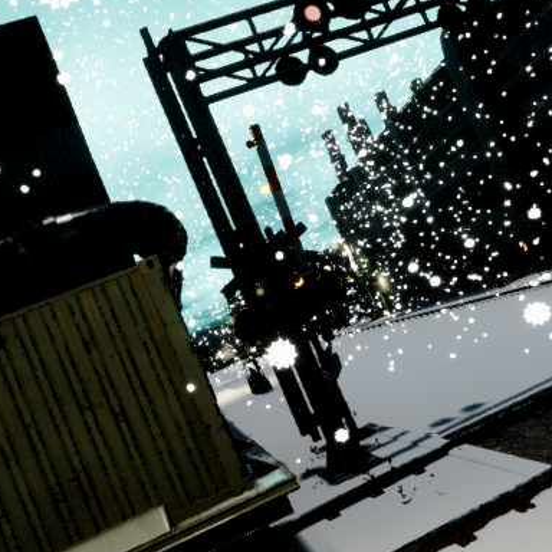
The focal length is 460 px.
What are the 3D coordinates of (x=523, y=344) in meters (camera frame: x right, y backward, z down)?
(7.27, -14.28, 2.15)

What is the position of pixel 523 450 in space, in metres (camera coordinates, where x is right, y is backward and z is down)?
(3.53, -6.72, 2.56)

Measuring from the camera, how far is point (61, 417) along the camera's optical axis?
14.1ft

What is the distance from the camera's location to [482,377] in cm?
1236

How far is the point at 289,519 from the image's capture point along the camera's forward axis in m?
7.03

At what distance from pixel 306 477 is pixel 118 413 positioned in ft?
18.0

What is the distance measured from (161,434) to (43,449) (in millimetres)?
1172

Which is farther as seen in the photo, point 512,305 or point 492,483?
point 512,305

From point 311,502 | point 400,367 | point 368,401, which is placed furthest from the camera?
point 400,367

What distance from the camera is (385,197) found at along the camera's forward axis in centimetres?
4446

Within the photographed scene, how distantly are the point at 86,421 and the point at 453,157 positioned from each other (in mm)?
35155

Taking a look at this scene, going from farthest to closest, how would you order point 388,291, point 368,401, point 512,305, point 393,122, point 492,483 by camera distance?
point 388,291 > point 393,122 > point 512,305 > point 368,401 > point 492,483

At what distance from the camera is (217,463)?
4566 millimetres

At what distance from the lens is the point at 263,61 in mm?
9316

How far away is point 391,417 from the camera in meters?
11.8

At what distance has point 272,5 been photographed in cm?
956

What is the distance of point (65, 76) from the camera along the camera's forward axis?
407cm

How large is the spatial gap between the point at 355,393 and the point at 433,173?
83.5 ft

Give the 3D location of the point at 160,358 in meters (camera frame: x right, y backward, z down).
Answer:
(-1.22, -4.65, 0.88)

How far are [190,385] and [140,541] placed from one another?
5.20ft

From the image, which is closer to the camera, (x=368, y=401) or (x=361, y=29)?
(x=361, y=29)

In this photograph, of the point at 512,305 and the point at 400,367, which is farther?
the point at 512,305

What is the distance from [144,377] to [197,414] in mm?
683
